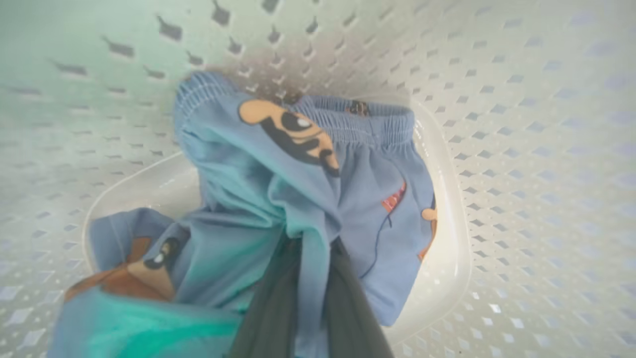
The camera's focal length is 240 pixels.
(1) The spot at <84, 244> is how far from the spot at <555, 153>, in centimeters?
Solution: 25.3 centimeters
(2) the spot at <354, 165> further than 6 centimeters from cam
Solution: yes
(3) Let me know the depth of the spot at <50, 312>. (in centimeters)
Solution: 11.7 centimeters
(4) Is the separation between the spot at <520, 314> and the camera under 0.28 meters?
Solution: yes
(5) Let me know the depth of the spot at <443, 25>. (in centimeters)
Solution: 9.8 centimeters
